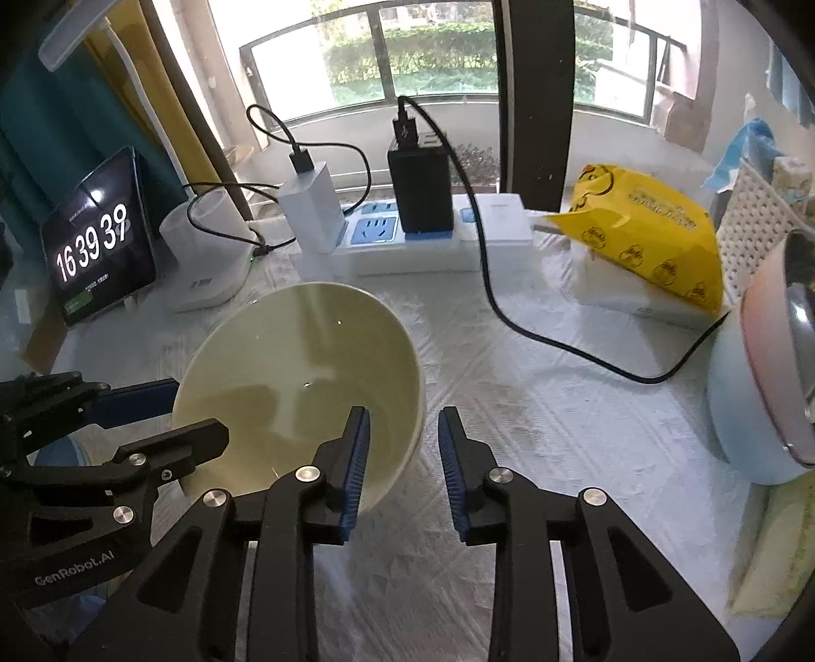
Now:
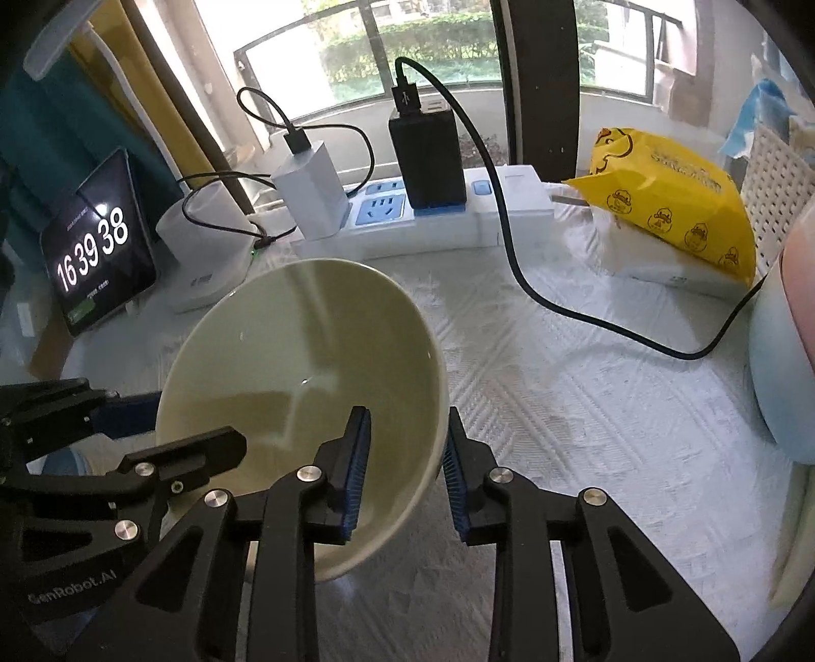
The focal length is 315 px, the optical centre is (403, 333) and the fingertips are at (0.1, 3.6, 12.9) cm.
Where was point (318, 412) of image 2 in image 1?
[314, 412]
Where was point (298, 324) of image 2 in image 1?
[299, 337]
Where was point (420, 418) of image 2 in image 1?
[403, 423]
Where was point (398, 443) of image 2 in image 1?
[383, 444]
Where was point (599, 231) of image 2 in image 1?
[574, 261]
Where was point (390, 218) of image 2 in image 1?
[383, 239]
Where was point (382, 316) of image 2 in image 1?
[375, 334]
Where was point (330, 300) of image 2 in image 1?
[330, 318]
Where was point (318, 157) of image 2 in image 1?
[320, 178]
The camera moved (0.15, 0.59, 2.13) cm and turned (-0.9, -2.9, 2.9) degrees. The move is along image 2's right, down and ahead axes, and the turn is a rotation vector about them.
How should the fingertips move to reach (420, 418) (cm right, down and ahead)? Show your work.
Match in image 1: (403, 423)
Lens distortion: small
With the camera's turn undone = (403, 423) rotated by (0.9, 2.9, -2.9) degrees = (423, 417)
Parallax in x = 423 - 420 = 3 px, too small to triangulate
Depth by eye ≈ 11.5 cm
Right of the camera = (x - centre x) · depth / focal length = (420 - 403) · 11.5 / 315 = 0.6 cm
Down from the camera = (y - centre y) · depth / focal length = (418 - 333) · 11.5 / 315 = 3.1 cm
Offset = (right, down, depth) - fingertips = (0.6, 3.1, 11.5) - (0.1, 3.6, 12.9) = (0.5, -0.5, -1.4) cm
If I closed now, would that point be between the fingertips? yes
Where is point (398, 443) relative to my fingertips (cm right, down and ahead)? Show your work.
Match in image 1: (383, 444)
Lens distortion: small
With the camera's turn undone = (383, 444) rotated by (0.9, 2.9, -2.9) degrees = (405, 439)
Parallax in x = 405 - 398 = 7 px, too small to triangulate
Depth by eye ≈ 12.9 cm
Right of the camera ≈ -0.2 cm
Down from the camera ≈ 4.7 cm
Offset = (right, down, depth) - fingertips = (-0.2, 4.7, 12.9) - (0.1, 3.6, 12.9) = (-0.3, 1.1, 0.0) cm
If I closed now, would that point be between the fingertips? maybe
